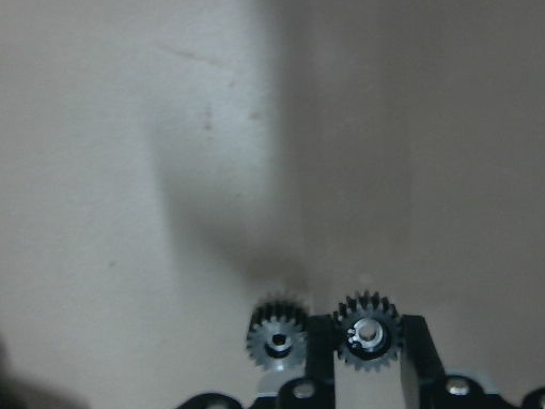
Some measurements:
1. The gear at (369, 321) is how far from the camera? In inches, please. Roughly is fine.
About 6 in
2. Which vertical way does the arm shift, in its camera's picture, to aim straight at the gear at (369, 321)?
Up
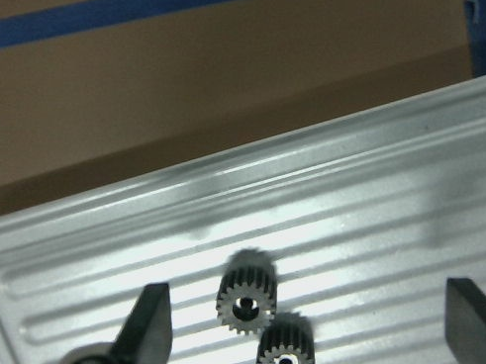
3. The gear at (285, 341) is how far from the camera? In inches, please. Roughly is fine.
About 7 in
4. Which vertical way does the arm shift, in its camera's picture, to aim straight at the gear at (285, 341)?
Down
